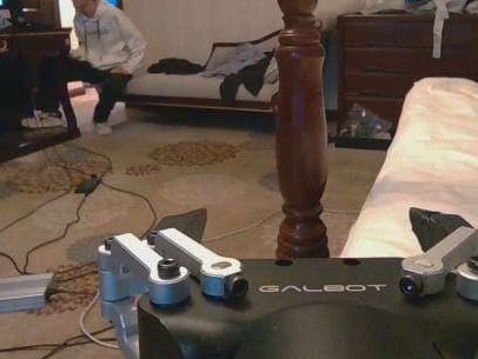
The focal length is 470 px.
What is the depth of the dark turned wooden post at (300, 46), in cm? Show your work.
True size: about 7.6 cm
Endpoints: (278, 47), (320, 46)
Size in pixels = sqrt((320 - 278)^2 + (47 - 46)^2) = 42 px
Depth = focal length * true size / size in pixels = 470 * 7.6 / 42 = 85.0 cm
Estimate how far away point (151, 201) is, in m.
2.274
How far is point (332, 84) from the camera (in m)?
3.908
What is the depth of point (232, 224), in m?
2.049
